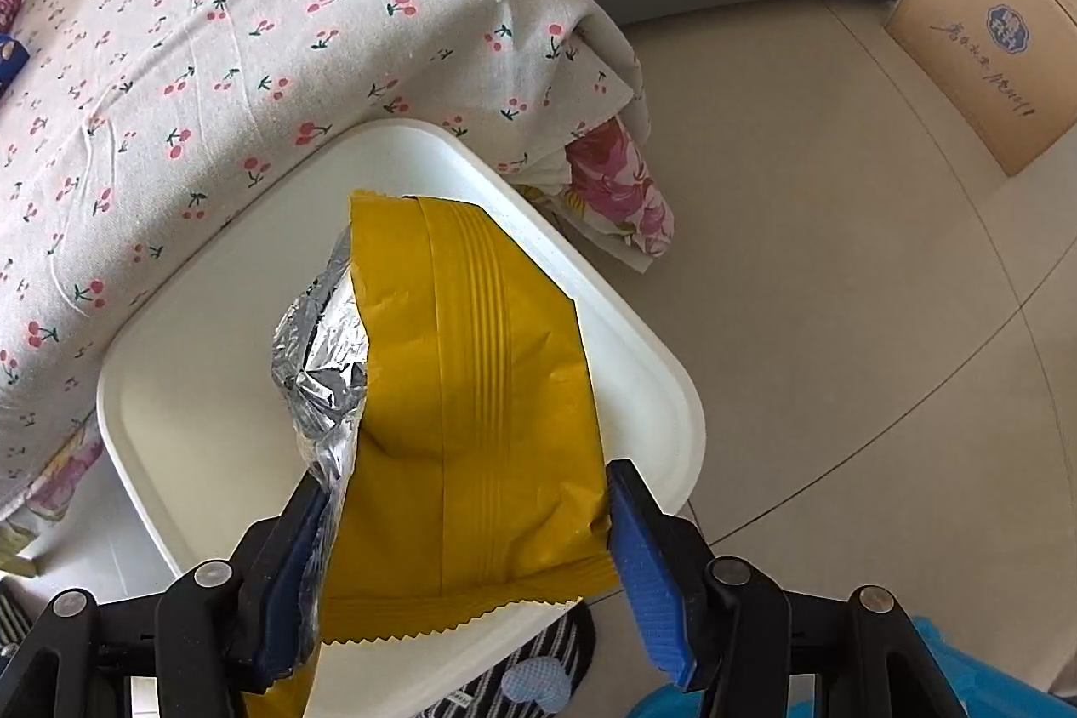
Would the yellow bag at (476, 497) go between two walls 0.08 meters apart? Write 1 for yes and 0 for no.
1
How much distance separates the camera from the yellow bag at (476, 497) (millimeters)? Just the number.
102
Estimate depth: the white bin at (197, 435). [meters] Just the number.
0.257
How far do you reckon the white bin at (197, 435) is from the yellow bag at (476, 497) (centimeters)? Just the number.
21.8
